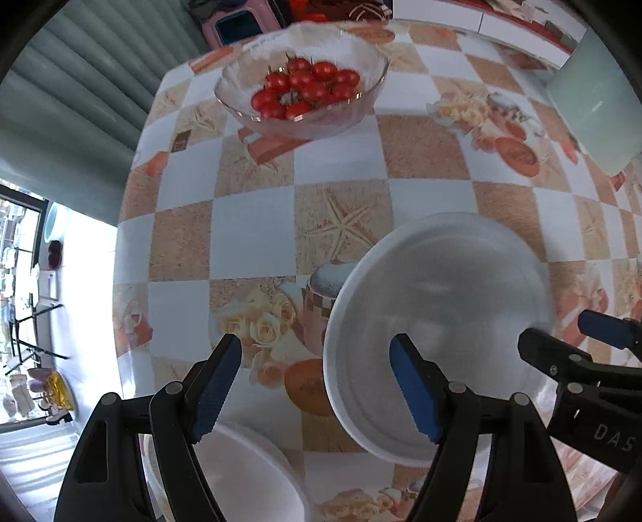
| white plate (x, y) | (441, 321) |
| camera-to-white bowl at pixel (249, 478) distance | 14 cm. |
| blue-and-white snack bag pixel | Not found. |
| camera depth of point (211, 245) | 16 cm. |
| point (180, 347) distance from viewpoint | 16 cm. |
